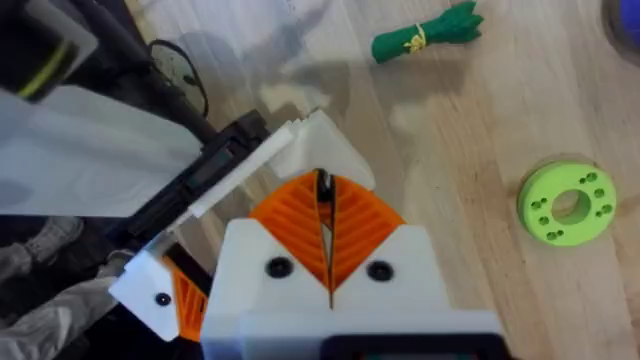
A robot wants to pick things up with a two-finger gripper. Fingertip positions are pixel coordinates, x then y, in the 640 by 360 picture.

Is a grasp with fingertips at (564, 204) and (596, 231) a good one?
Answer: Yes

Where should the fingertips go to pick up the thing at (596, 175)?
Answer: [[562, 198], [595, 156]]

